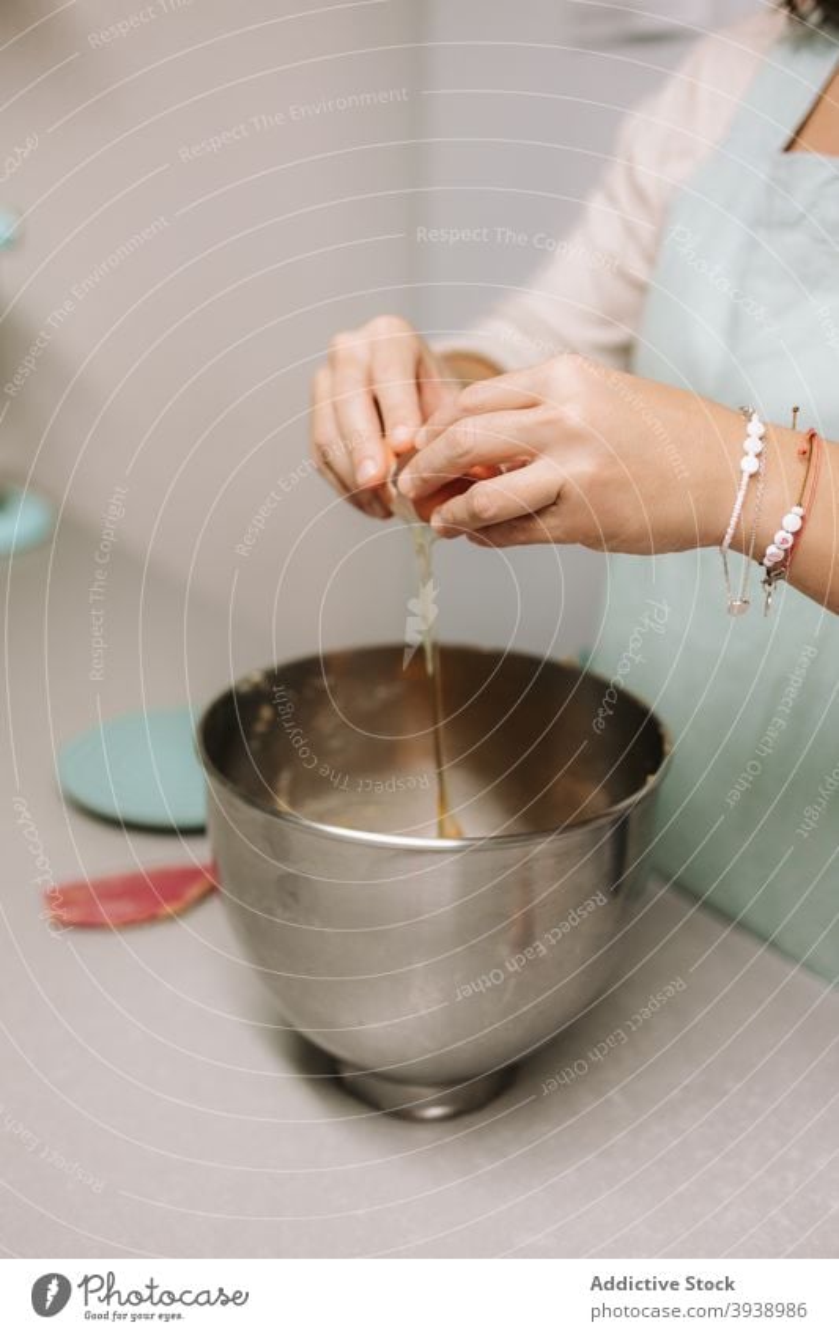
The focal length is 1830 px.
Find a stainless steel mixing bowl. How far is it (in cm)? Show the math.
Location: (413, 896)
Edges: (384, 650), (479, 1103)
Apparent size = √((479 - 384)² + (1103 - 650)²) = 463 px
Actual size ≈ 19.4 cm
Distance = focal length × actual size / apparent size = 1830 × 19.4 / 463 = 76.7 cm
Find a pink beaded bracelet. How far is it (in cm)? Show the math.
Location: (790, 523)
Edges: (764, 612), (817, 433)
Apparent size = √((817 - 764)² + (612 - 433)²) = 187 px
Actual size ≈ 8.0 cm
Distance = focal length × actual size / apparent size = 1830 × 8.0 / 187 = 78.3 cm
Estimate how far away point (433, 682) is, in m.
0.909
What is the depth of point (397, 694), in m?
0.923
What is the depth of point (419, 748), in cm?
92.7
